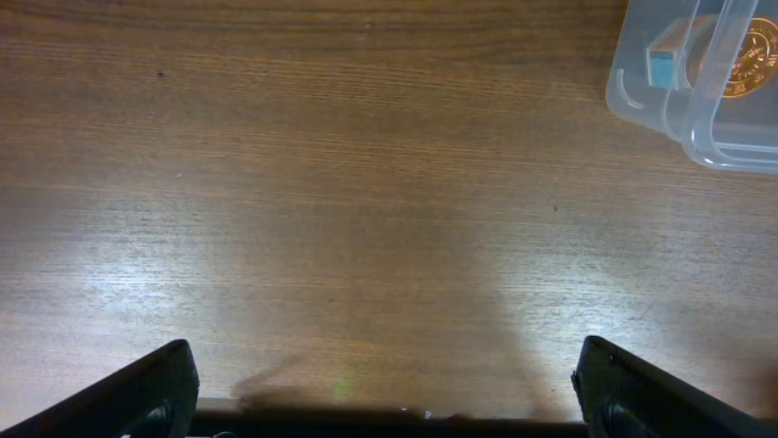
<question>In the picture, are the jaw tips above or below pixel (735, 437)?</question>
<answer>above</answer>
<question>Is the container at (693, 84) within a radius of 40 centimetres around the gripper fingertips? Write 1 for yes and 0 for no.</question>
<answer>1</answer>
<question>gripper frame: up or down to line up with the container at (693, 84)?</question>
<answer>up</answer>
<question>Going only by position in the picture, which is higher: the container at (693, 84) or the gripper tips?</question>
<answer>the container at (693, 84)</answer>
